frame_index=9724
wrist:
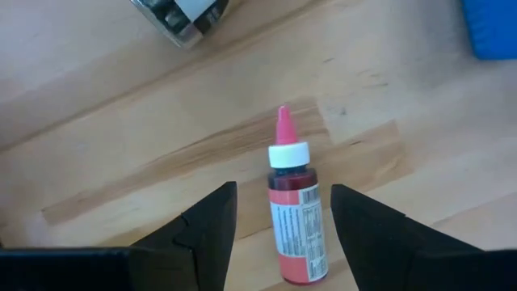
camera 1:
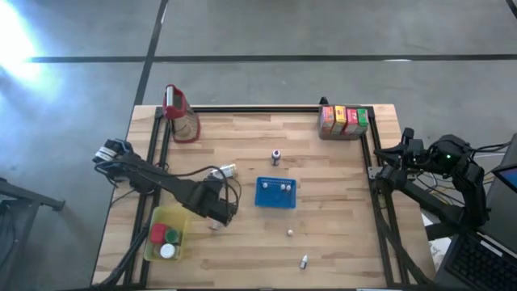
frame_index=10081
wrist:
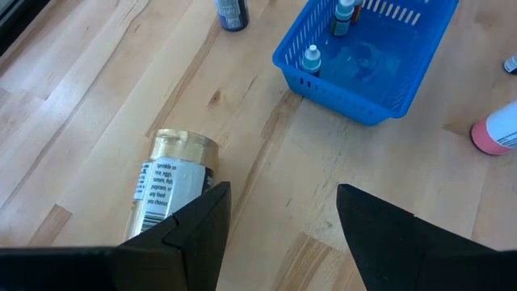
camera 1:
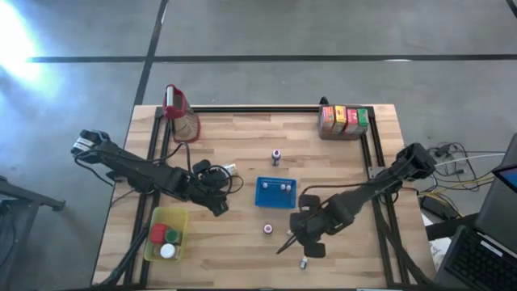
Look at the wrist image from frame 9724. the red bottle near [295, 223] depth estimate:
17.2 cm
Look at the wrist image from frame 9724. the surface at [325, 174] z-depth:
20.1 cm
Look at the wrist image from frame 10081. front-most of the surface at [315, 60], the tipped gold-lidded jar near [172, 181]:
The tipped gold-lidded jar near [172, 181]
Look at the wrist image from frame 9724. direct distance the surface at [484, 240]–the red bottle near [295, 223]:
15.9 cm
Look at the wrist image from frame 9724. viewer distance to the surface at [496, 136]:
19.4 cm
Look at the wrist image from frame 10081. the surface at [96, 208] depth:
24.8 cm
